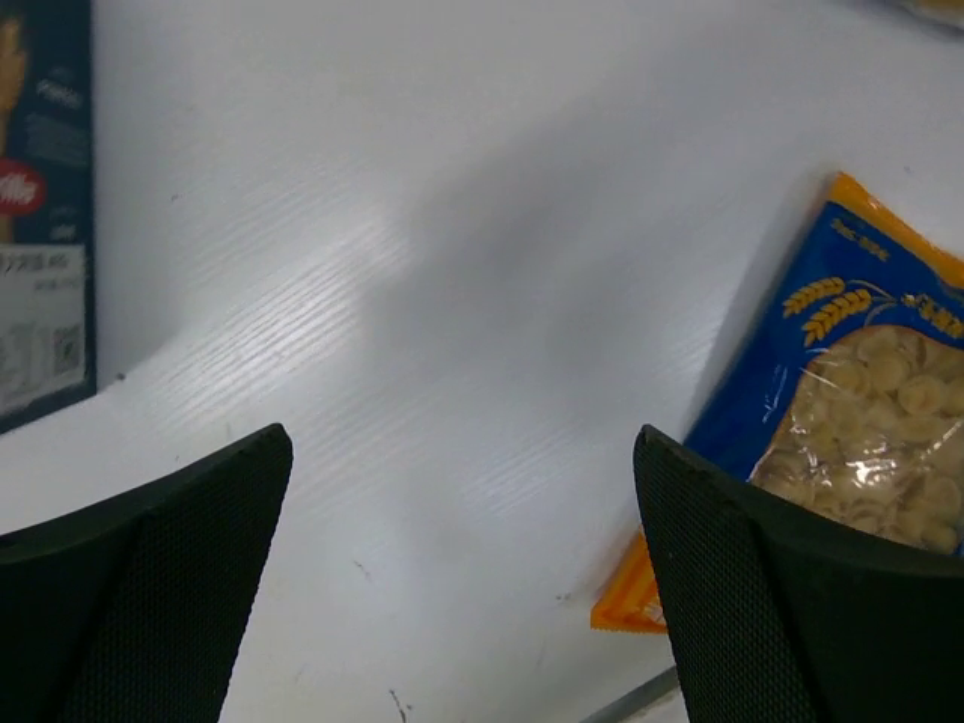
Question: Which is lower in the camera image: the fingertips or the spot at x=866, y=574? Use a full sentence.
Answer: In the camera image, the spot at x=866, y=574 appears lower than the fingertips.

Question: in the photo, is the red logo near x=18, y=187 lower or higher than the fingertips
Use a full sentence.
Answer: The red logo near x=18, y=187 is higher in the photo.

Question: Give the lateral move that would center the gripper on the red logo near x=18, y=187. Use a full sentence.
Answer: To be in line with the red logo near x=18, y=187, the fingertips should slide 17.8 centimeters to the left.

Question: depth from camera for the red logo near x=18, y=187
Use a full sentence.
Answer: The estimated depth of the red logo near x=18, y=187 from the camera is 23.1 centimeters.

